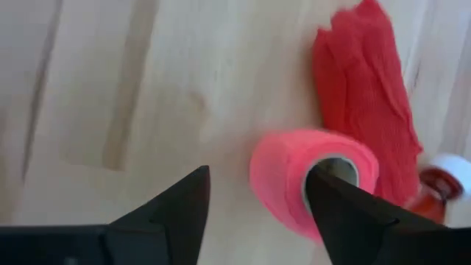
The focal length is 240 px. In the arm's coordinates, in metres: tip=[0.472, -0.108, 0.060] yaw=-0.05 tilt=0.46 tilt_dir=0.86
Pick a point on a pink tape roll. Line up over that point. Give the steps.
Pink tape roll: at (290, 151)
Spot straight below the gripper: (236, 166)
Error right in the picture ≈ 0.015 m
Error up in the picture ≈ 0.012 m
Picture right, in the arm's axes = (cos(yaw), sin(yaw)) = (cos(-0.05), sin(-0.05)) = (0.999, -0.050)
Picture up, in the arm's axes = (-sin(yaw), cos(yaw)) = (0.050, 0.999)
Move = error right × picture right + error up × picture up = 0.015 × (0.999, -0.050) + 0.012 × (0.050, 0.999) = (0.016, 0.011) m
Target = tip + move = (0.472, -0.108) + (0.016, 0.011) = (0.488, -0.097) m
Length of the move = √(0.016² + 0.011²) = 0.019 m
Lined up to begin with (within 0.02 m)? 0.019 < 0.02, so yes
